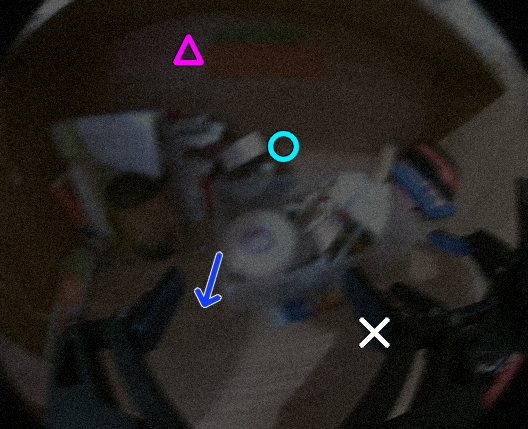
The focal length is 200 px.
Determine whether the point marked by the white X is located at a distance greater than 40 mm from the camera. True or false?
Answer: true
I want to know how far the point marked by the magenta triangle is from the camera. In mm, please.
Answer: 232 mm
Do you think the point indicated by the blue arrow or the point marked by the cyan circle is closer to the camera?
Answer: the point indicated by the blue arrow
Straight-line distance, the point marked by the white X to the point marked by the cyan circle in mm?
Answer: 362 mm
